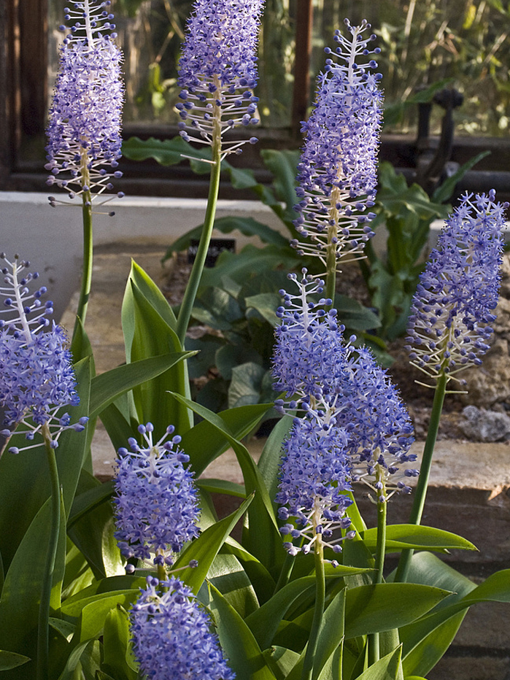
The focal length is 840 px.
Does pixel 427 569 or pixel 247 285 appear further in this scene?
pixel 247 285

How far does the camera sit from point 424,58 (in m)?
3.28

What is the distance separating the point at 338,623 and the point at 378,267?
5.09 feet

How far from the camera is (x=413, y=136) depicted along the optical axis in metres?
3.20

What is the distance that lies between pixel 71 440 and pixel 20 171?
7.40 ft

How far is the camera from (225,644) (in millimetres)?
951

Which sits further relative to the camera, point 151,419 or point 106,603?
point 151,419

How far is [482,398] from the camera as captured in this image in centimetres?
217

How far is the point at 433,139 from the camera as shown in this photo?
3.12 metres

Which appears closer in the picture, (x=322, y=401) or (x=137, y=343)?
(x=322, y=401)

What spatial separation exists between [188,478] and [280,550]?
0.54 m

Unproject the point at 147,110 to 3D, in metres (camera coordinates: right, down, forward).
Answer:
(-0.41, -0.88, 3.23)

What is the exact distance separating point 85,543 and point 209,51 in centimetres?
68

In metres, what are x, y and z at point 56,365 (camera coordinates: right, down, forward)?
(-0.17, 0.02, 0.74)

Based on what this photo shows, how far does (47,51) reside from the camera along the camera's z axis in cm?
311

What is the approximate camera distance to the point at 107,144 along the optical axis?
1.09 metres

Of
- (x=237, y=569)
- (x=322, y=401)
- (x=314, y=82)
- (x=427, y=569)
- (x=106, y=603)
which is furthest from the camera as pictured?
(x=314, y=82)

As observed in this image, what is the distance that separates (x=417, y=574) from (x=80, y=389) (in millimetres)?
613

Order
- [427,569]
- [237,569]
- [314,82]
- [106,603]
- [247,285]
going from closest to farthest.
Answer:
[106,603], [237,569], [427,569], [247,285], [314,82]

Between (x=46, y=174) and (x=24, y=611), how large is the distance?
7.85 ft

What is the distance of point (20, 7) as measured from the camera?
303 centimetres

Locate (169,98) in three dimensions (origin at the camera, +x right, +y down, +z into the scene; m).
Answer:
(-0.33, -0.92, 3.21)

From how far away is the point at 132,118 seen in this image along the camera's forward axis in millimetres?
3245
